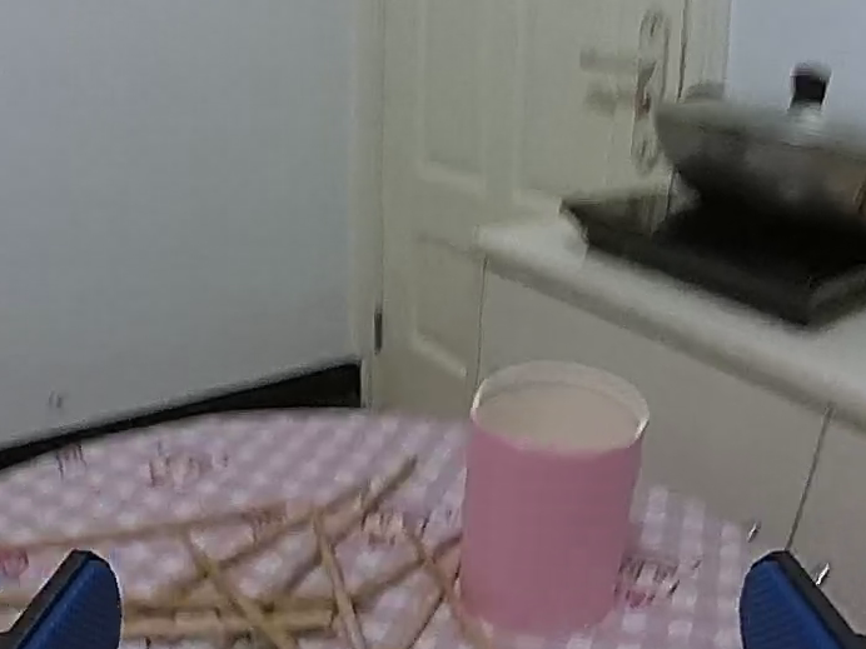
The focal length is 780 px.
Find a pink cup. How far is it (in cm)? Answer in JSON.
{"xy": [523, 473], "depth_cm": 31.9}
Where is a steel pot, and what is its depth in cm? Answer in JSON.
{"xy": [787, 161], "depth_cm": 58.7}
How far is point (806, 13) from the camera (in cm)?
86.9
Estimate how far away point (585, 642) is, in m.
0.350
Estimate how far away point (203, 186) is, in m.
1.664
